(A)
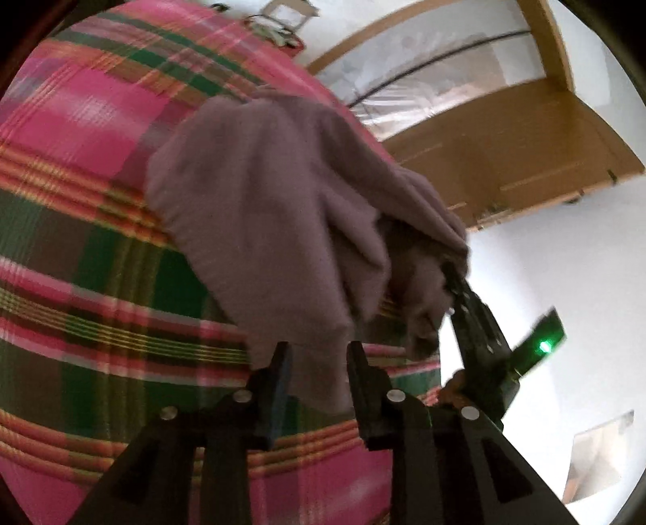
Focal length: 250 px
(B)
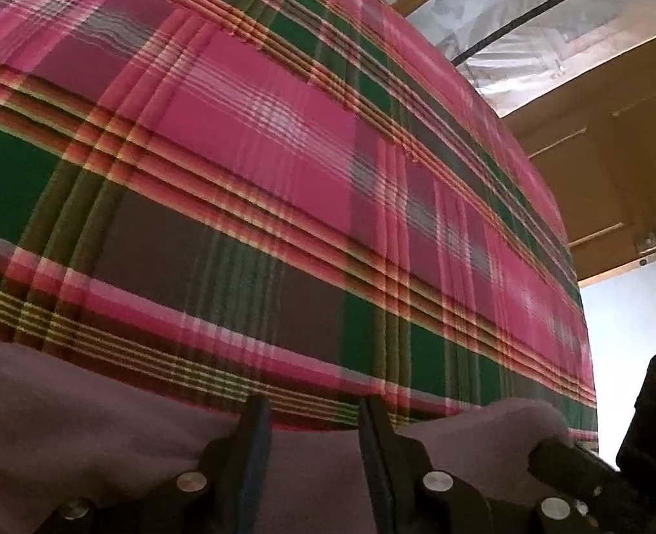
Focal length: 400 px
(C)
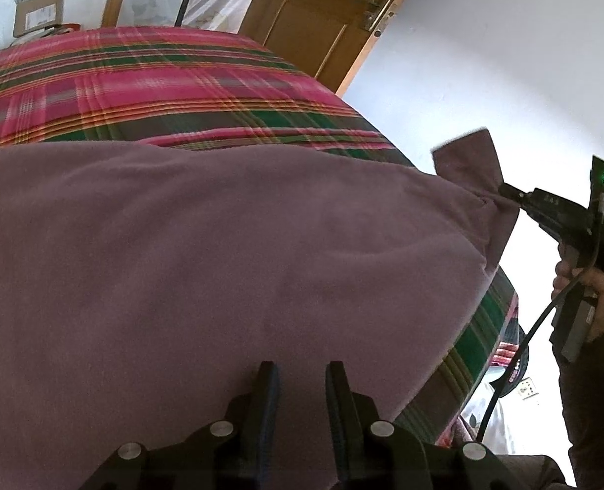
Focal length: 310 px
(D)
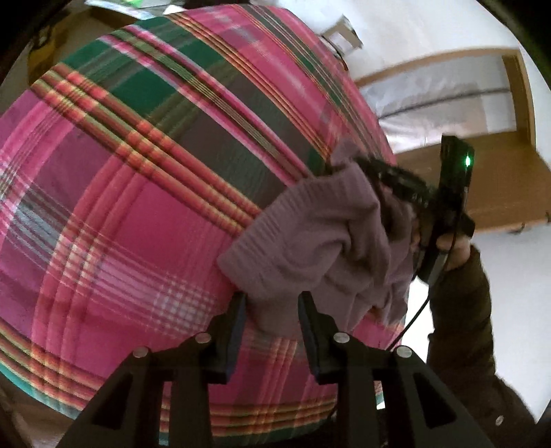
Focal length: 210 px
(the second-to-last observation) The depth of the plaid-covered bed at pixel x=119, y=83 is 0.247 meters.
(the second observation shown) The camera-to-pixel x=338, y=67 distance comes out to 0.264 meters.
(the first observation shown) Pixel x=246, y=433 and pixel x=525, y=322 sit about 1.264 meters from each other.
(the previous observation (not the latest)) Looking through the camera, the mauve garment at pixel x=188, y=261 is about 0.134 meters away.
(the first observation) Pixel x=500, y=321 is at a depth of 0.952 meters.
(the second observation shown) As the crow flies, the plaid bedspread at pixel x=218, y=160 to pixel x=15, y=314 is 0.104 meters.
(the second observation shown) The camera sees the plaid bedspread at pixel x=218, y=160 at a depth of 0.163 meters.
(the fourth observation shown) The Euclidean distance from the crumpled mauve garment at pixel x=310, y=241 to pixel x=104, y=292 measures 0.146 meters.
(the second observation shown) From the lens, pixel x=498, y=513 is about 0.068 meters away.
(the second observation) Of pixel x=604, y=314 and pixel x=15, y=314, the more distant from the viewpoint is pixel x=604, y=314.
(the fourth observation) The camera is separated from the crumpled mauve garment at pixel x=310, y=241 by 0.166 meters.
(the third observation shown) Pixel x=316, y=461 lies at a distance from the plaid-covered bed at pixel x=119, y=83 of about 0.364 meters.
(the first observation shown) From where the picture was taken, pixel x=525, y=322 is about 0.851 meters away.
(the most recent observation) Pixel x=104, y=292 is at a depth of 0.078 meters.
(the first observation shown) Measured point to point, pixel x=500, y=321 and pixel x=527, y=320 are 0.144 meters apart.
